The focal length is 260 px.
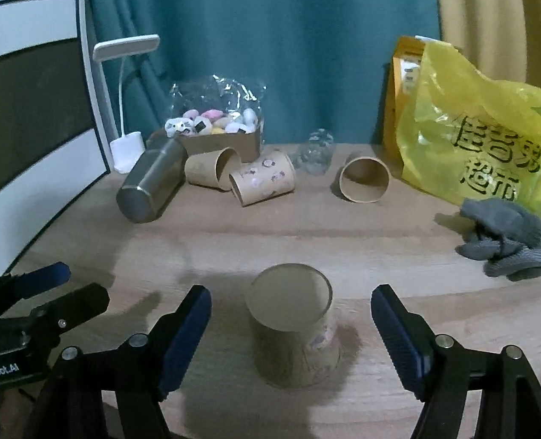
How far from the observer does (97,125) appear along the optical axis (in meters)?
0.522

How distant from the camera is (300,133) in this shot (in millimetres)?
615

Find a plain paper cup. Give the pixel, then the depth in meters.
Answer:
[211, 169], 0.409 meters

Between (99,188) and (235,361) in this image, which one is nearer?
(235,361)

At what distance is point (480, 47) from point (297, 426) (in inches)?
29.26

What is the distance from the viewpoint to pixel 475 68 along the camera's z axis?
23.1cm

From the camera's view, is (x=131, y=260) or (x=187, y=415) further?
(x=131, y=260)

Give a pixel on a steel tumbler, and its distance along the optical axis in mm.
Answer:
(152, 183), 362 mm

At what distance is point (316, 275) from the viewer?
16.3 cm

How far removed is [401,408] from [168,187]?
422 millimetres

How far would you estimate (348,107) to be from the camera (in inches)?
20.92

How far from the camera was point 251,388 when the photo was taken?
0.176m

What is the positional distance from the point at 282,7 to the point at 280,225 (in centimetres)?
47.1

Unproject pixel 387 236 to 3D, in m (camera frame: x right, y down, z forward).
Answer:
(0.146, 0.022, 0.306)

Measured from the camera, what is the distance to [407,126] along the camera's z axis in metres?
0.388

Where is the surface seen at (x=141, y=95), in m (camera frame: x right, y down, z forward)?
(-0.325, -0.305, 0.542)

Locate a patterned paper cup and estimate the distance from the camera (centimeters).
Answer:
(263,183), 36.9 centimeters

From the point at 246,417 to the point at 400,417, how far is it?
11.5 cm

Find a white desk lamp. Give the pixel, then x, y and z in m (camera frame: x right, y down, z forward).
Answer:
[127, 152], at (-0.360, -0.165, 0.576)

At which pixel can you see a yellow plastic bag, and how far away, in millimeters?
(487,143), 292 millimeters

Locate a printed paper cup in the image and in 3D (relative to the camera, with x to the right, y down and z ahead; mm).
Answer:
(292, 332), at (11, 61, 132)

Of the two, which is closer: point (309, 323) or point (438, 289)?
point (309, 323)

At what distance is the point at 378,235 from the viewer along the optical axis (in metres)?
0.312
